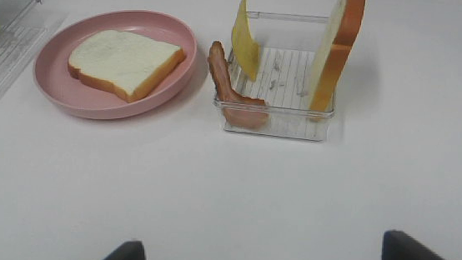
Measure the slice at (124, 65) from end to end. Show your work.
True span ~ 12.4 cm
Edges: (73, 50), (164, 77)
Apparent span = sqrt((164 - 73)**2 + (77 - 50)**2) = 95 px
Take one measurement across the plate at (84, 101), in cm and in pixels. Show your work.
True span ~ 19.9 cm
Edges: (34, 78), (196, 52)
Apparent span = sqrt((196 - 34)**2 + (78 - 52)**2) = 164 px
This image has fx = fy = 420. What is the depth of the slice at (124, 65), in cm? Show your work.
Depth = focal length * true span / apparent span = 420 * 12.4 / 95 = 54.8 cm
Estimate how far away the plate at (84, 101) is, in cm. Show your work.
Depth = focal length * true span / apparent span = 420 * 19.9 / 164 = 51.0 cm
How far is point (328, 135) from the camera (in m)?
0.48
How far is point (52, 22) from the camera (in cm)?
63.6
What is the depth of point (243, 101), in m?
0.47
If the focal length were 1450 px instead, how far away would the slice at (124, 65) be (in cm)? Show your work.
Depth = focal length * true span / apparent span = 1450 * 12.4 / 95 = 189.3 cm
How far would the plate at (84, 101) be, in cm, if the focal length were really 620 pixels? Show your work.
Depth = focal length * true span / apparent span = 620 * 19.9 / 164 = 75.2 cm
